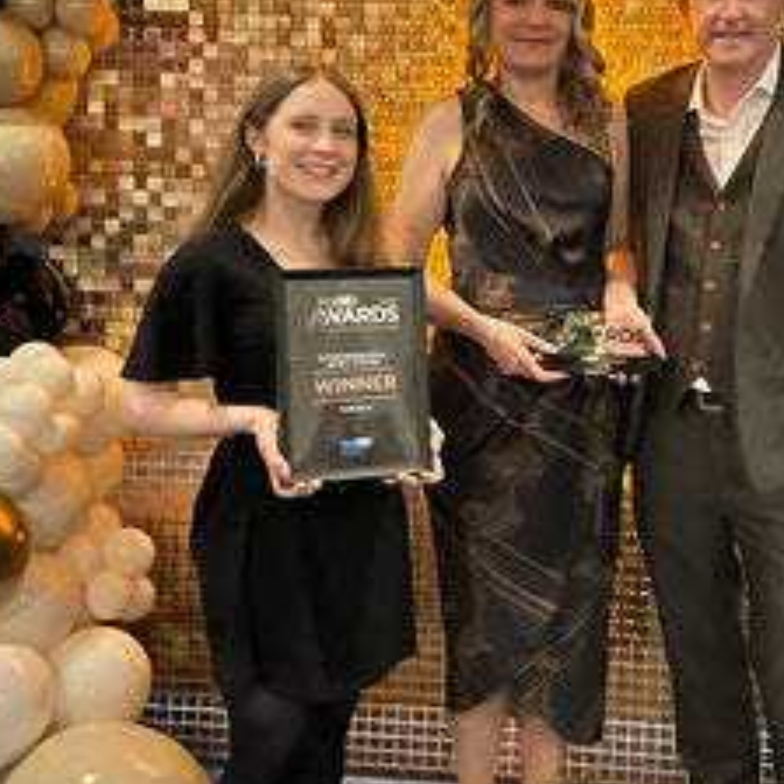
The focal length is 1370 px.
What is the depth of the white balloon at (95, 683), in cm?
283.0
